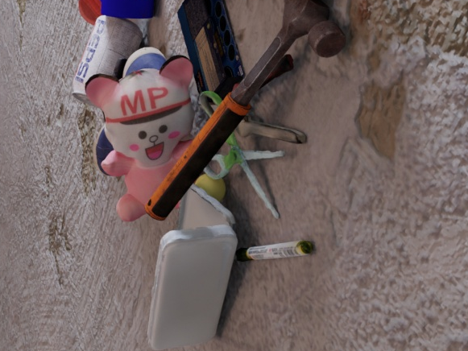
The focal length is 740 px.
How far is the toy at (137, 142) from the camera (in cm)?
95.8
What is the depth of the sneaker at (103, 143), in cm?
108.1
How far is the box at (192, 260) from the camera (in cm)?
93.1
